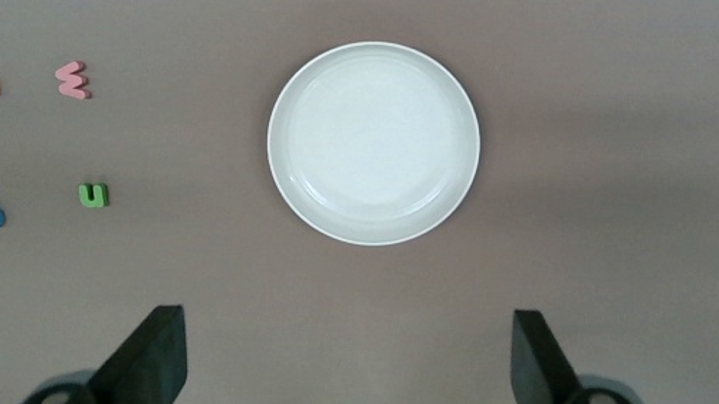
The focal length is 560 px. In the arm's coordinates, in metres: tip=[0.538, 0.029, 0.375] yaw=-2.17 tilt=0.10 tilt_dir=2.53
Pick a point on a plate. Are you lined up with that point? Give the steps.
Plate: at (373, 125)
Where the gripper would land: (375, 99)
Gap right in the picture: about -0.002 m
Gap up in the picture: about -0.025 m
Picture right, in the arm's axes = (cos(yaw), sin(yaw)) = (cos(-2.17), sin(-2.17)) = (-0.564, -0.826)
Picture up, in the arm's axes = (-sin(yaw), cos(yaw)) = (0.826, -0.564)
Move = gap right * picture right + gap up * picture up = -0.002 * (-0.564, -0.826) + (-0.025) * (0.826, -0.564) = (-0.020, 0.016) m
Target = tip + move = (0.538, 0.029) + (-0.020, 0.016) = (0.518, 0.045) m
Length of the move = sqrt((-0.020)^2 + 0.016^2) = 0.026 m
Lined up (within 0.02 m)? 0.026 >= 0.02, so no
